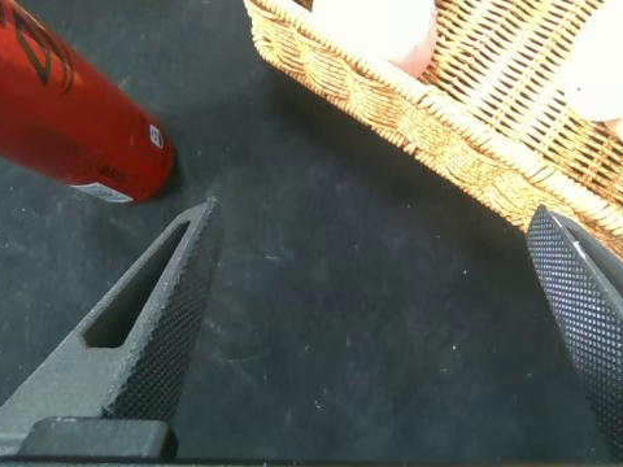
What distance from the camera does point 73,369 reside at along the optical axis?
0.243 feet

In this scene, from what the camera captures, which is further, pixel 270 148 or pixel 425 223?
pixel 270 148

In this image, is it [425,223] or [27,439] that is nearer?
[27,439]

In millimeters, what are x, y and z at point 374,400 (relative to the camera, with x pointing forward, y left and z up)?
(213, -33, -86)

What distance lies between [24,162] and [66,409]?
0.504 ft

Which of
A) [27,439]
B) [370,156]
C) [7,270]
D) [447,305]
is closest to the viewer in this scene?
[27,439]

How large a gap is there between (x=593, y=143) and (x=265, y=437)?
23.6 cm

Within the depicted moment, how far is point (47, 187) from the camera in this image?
271 mm

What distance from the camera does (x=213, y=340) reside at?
0.234 m

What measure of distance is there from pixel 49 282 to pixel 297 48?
19.6cm

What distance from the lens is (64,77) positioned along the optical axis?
0.557 feet

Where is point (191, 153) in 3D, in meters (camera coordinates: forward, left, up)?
(0.259, 0.071, 0.048)

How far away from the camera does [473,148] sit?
7.05 inches

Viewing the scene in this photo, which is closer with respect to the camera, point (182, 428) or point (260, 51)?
point (182, 428)

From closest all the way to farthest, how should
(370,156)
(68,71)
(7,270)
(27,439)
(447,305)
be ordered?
(27,439) → (68,71) → (447,305) → (370,156) → (7,270)

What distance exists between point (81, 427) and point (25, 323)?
0.763 feet

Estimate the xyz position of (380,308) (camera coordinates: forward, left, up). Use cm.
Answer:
(22.2, -3.7, -4.0)

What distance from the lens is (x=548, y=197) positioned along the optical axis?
0.544ft

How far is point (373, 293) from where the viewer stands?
22.4cm

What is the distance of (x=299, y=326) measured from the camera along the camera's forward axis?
0.228m

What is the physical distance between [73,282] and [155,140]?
9.7 cm

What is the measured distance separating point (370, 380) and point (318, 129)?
144 mm

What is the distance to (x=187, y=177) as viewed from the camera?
0.840 feet
